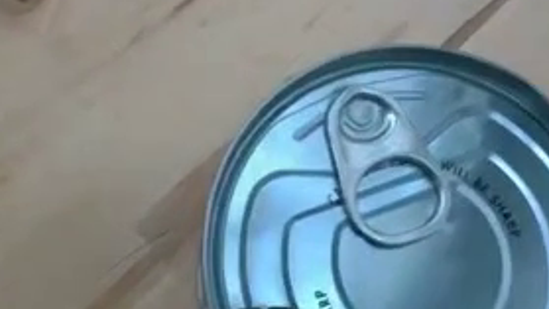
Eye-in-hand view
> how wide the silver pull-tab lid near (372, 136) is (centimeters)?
2.2 centimeters
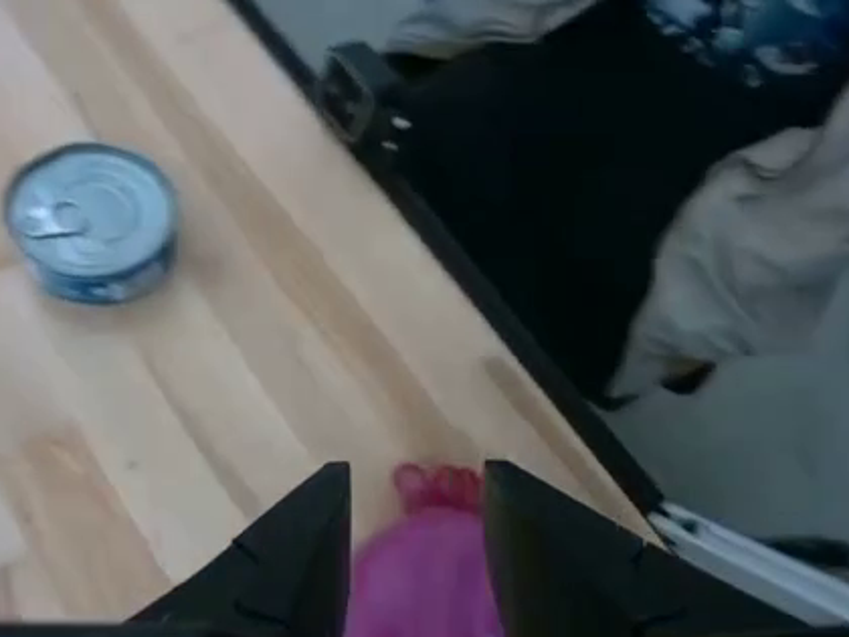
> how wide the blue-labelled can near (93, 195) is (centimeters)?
8.3 centimeters
